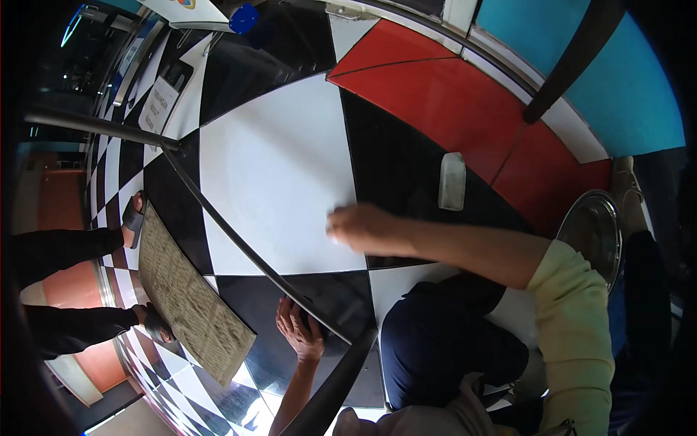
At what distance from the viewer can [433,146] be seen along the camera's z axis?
35.2 centimetres

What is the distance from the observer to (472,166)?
34.4cm

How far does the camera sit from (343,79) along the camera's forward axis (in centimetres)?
38.3

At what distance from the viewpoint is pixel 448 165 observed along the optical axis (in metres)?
0.32

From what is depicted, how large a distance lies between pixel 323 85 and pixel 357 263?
0.36 meters

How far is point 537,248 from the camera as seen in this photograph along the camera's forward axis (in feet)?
0.60

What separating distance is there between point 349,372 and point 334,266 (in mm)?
206

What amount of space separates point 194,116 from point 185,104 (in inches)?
3.30

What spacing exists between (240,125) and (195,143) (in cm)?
18.0

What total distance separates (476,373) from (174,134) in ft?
3.12

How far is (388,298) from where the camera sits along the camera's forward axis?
0.40 meters

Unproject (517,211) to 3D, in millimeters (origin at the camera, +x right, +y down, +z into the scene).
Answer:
(295, -11, 321)

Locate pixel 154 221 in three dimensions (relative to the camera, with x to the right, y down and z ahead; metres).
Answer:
(-0.676, 0.012, 0.541)

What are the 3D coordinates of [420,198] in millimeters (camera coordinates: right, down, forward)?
(113, -31, 357)

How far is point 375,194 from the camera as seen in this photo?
384mm

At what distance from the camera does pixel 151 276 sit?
0.58m

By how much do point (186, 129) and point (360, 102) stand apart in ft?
1.69

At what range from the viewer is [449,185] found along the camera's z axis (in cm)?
31.6
